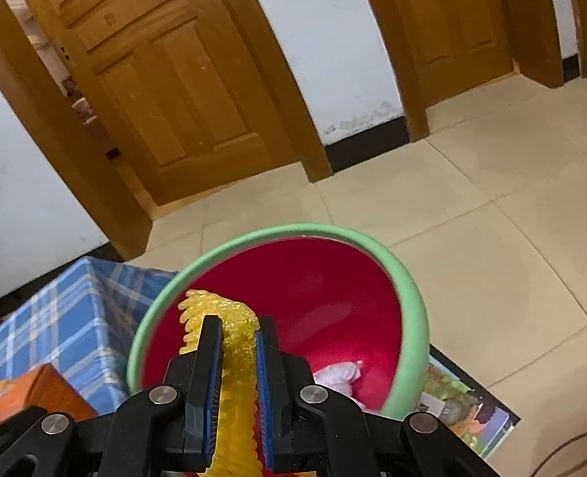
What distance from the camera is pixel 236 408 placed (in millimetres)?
115

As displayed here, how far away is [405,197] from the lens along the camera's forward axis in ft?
3.754

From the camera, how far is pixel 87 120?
143.9 cm

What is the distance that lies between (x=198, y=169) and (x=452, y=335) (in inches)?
51.54

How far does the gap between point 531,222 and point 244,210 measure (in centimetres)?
107.9

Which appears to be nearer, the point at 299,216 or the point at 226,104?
the point at 299,216

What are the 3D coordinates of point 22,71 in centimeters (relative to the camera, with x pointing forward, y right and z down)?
(93.3, -100.4, -64.8)

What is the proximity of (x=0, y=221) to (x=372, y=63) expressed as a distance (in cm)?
174.8

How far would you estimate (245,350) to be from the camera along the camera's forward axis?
0.124 metres

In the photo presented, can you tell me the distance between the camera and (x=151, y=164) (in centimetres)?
158.5

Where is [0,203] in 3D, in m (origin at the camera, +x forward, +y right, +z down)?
(1.179, -1.303, -0.159)

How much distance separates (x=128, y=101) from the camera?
4.503ft

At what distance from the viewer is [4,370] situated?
0.294 meters

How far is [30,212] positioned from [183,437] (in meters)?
1.642

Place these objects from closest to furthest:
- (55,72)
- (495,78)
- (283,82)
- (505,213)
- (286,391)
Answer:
(286,391), (505,213), (283,82), (55,72), (495,78)

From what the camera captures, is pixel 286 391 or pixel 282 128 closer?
pixel 286 391

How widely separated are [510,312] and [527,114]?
3.271ft

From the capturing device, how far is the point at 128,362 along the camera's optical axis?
0.907ft

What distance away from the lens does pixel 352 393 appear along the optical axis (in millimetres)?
417

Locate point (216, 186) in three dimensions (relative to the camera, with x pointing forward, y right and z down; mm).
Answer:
(1655, -367, -252)

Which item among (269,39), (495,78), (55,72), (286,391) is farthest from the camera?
(495,78)

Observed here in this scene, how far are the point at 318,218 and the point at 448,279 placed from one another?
1.705 ft

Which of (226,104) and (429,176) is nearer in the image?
(429,176)
